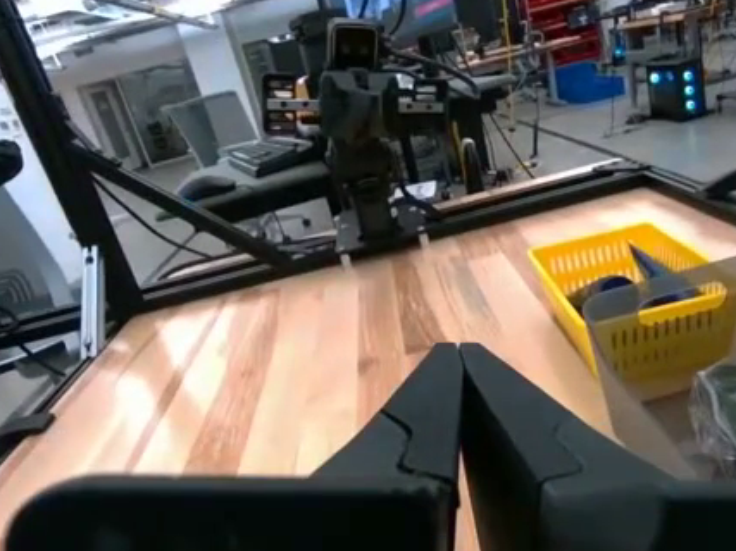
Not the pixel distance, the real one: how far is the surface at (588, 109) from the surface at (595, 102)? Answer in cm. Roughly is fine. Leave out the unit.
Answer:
12
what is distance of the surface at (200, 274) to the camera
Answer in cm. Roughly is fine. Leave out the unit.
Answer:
84
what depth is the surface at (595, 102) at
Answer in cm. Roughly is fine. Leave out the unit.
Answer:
524
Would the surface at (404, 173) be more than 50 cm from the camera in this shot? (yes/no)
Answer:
Yes.
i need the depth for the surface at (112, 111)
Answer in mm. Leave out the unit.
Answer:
4785
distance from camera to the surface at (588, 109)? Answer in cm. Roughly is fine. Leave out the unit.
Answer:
521
